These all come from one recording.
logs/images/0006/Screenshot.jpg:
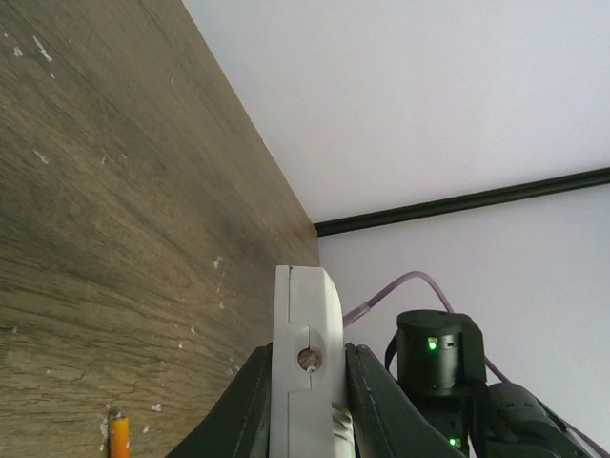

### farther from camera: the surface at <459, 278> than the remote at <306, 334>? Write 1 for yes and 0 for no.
1

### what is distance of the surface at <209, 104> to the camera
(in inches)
around 18.1 in

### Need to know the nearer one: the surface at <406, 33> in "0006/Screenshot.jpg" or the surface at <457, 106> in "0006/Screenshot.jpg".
the surface at <406, 33> in "0006/Screenshot.jpg"

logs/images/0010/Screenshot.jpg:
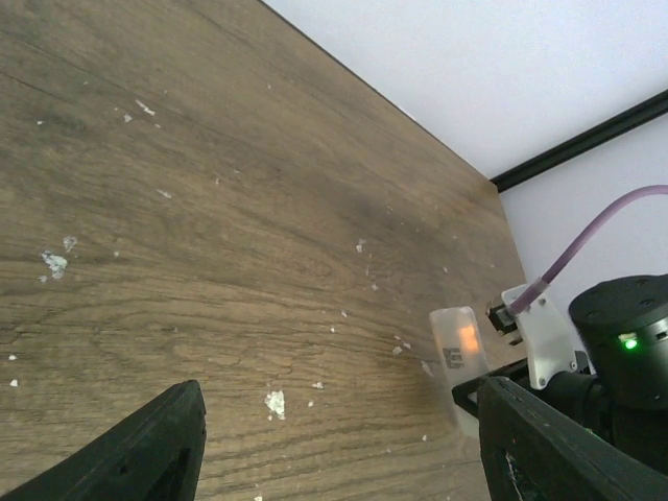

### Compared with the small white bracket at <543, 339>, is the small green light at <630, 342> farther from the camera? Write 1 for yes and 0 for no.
0

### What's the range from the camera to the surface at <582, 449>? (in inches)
around 2.5 in

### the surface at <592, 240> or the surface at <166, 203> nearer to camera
the surface at <166, 203>

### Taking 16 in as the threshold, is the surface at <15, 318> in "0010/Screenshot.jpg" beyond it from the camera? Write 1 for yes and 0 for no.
0

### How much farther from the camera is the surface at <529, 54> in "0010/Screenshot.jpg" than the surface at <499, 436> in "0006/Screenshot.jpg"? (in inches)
13.5 in

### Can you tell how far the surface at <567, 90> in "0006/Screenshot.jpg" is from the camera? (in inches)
around 25.7 in

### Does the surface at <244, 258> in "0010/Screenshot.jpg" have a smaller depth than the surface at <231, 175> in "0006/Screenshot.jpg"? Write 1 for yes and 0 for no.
1

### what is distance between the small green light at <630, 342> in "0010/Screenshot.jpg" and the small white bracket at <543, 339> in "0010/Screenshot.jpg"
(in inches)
around 4.0 in

